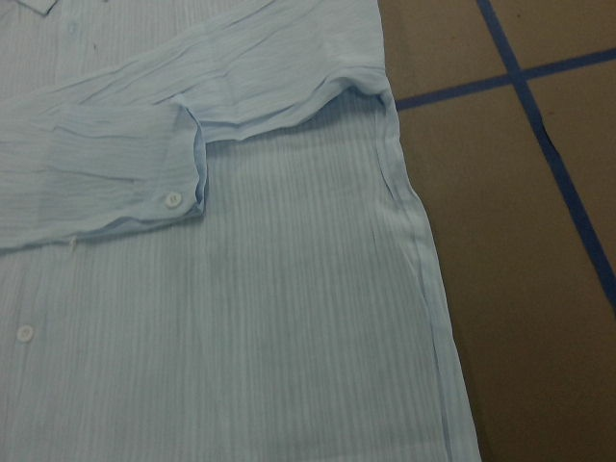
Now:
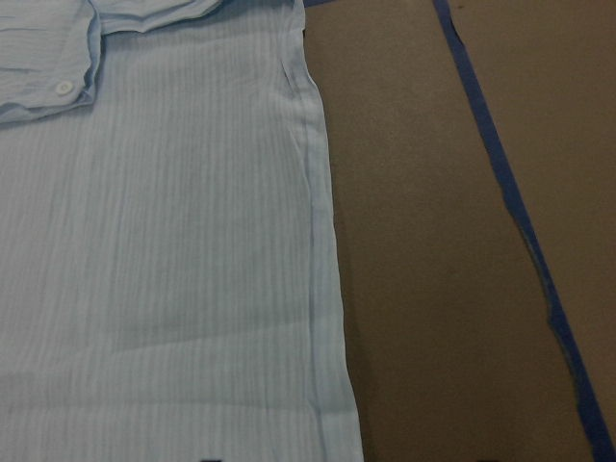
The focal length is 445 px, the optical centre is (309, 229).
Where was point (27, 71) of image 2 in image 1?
[133, 180]
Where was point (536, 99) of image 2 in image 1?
out of view
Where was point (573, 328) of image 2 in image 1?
out of view
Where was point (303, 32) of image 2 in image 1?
[400, 141]
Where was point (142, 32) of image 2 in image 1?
[240, 140]
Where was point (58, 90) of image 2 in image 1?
[167, 202]
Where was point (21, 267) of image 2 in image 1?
[157, 384]
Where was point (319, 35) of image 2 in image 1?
[413, 142]
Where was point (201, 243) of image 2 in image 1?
[328, 361]
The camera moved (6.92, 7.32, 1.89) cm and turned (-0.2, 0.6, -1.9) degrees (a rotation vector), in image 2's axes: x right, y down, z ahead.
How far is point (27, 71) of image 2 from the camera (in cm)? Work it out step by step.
Match in image 1: (133, 180)
Lens distortion: small
Corrected for the turn = (133, 180) rotated by (0.2, -0.6, 1.9) degrees = (129, 172)
Disparity in x = 129 - 27 = 102 px
Pixels from centre = 129 - 309 = -180 px
Depth = (focal length · move right - pixels from centre · move ahead) / disparity = (445 · 6.92 - (-180) · 1.89) / 102 = (3079.4 - (-340.2)) / 102 = 3419.6 / 102 = 33.5 cm
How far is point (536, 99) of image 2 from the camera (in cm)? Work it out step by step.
Match in image 1: out of view, so can't triangulate
Depth ≈ 27.1 cm
